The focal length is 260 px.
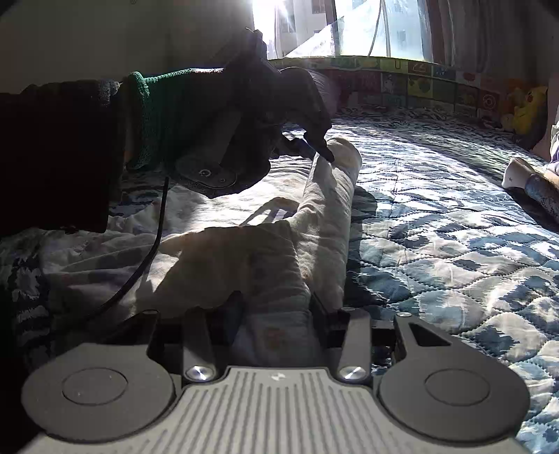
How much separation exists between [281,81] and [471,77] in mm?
1686

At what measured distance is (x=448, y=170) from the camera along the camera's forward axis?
418 mm

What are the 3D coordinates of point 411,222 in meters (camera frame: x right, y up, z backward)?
(0.149, 0.015, -0.259)

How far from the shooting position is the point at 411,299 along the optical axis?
0.543 feet

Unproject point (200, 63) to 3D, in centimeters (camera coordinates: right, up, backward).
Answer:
(-62.1, 143.5, -175.0)

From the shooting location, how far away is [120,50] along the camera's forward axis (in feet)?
4.366

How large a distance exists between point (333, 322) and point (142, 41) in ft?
7.850

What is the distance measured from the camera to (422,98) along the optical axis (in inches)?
51.42

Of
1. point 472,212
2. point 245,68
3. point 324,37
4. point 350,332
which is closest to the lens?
point 350,332

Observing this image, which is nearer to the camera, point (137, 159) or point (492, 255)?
point (137, 159)

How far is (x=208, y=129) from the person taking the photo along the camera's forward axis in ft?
0.541

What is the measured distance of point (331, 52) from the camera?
4.590 ft

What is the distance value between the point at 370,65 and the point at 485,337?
171.8 cm

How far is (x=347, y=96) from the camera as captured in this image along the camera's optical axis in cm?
151.2

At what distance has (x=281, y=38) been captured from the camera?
1.462 meters

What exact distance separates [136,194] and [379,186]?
1.302 ft

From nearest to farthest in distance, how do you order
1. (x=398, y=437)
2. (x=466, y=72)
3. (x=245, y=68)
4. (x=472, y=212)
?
(x=398, y=437) → (x=245, y=68) → (x=472, y=212) → (x=466, y=72)

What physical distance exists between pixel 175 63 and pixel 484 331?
252.6cm

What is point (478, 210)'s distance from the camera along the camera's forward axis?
27.3 centimetres

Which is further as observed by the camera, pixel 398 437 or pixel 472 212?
pixel 472 212

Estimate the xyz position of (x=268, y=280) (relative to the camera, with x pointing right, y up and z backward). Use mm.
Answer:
(-4, -23, -136)

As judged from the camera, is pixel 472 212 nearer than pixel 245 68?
No

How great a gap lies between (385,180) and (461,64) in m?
1.525
